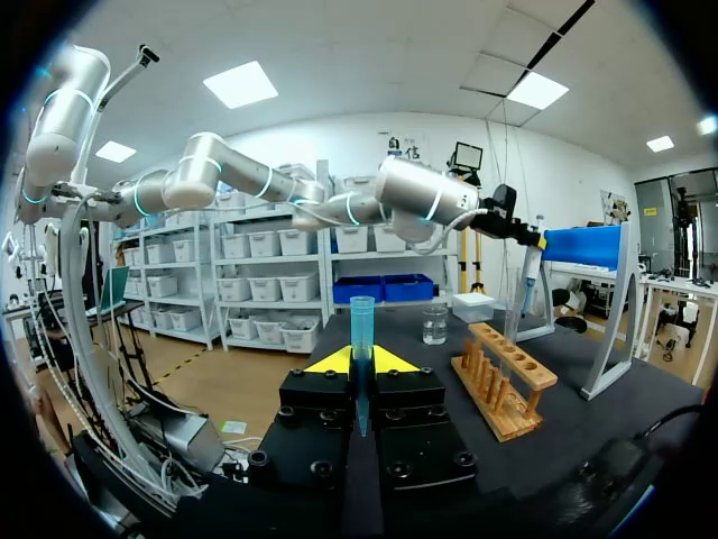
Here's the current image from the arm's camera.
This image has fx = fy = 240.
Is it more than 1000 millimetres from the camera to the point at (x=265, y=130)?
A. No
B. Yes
B
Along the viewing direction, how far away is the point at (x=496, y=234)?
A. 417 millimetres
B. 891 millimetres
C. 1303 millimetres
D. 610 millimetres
A
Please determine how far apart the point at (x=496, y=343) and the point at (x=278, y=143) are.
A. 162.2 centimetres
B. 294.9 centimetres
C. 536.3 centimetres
B
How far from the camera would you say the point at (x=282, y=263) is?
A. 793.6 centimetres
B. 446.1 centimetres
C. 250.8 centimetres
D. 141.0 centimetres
C
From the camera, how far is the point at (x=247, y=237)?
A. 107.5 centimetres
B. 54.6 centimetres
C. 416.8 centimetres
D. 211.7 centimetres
D
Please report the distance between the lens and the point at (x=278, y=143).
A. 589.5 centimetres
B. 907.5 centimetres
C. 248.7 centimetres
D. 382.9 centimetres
C
